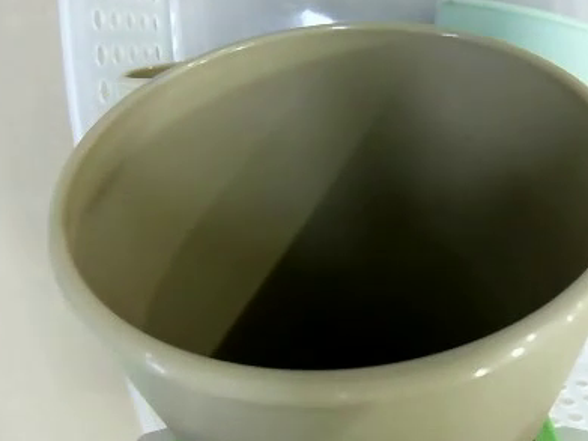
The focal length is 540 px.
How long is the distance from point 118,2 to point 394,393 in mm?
172

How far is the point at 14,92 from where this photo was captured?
0.242 meters

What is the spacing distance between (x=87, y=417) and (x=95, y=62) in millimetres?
206

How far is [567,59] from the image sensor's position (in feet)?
0.425

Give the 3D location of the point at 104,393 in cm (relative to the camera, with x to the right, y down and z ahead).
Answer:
(-10.4, 9.2, 27.5)

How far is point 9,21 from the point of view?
0.234 meters

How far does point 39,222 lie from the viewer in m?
0.256

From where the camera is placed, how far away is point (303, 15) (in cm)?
21.9

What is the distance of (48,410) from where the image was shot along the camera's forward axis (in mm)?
284

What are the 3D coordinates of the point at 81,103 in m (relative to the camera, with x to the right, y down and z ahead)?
(-0.066, -0.036, 0.159)

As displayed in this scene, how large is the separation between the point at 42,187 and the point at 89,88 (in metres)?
0.111

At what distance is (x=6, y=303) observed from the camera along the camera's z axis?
269 millimetres

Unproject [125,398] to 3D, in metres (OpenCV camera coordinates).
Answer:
(-0.092, 0.094, 0.274)

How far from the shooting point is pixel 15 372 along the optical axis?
280 millimetres

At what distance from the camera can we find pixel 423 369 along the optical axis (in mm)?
52

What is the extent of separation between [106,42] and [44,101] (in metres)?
0.093
